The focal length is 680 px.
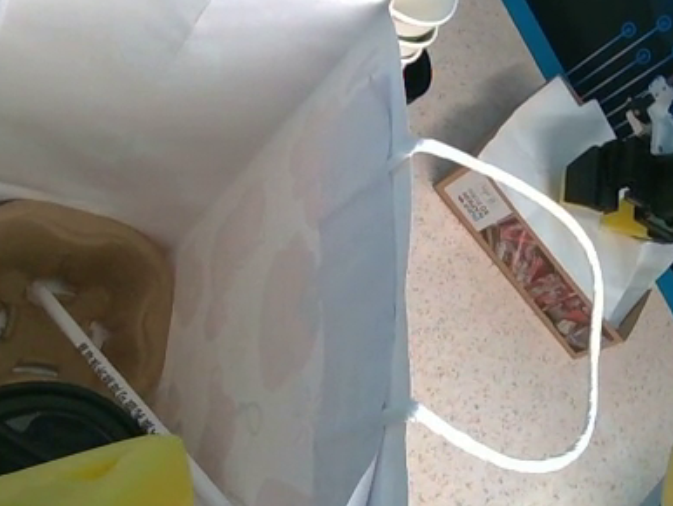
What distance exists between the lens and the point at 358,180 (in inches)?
8.69

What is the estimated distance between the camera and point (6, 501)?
7.7 cm

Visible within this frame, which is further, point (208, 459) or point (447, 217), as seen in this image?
point (447, 217)

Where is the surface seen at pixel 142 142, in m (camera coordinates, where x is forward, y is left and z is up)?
(0.307, 0.084, 0.049)

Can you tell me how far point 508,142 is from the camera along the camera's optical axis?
0.630m

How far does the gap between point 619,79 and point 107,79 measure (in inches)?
26.84

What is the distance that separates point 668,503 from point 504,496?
0.452 metres

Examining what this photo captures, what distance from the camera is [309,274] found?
0.789ft

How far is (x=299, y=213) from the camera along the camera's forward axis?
0.852 ft

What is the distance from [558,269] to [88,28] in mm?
433

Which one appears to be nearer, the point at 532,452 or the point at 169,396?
the point at 169,396

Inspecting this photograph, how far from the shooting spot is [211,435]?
287 millimetres

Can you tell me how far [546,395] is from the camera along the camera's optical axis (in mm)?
575

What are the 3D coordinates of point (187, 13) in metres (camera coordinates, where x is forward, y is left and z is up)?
(0.230, 0.050, 0.080)

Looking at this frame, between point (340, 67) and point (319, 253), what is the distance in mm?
71

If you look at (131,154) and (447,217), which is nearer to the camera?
(131,154)

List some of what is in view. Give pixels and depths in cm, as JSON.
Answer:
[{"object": "cardboard tray", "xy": [35, 269], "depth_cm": 38.3}]

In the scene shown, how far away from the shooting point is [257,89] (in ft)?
0.876
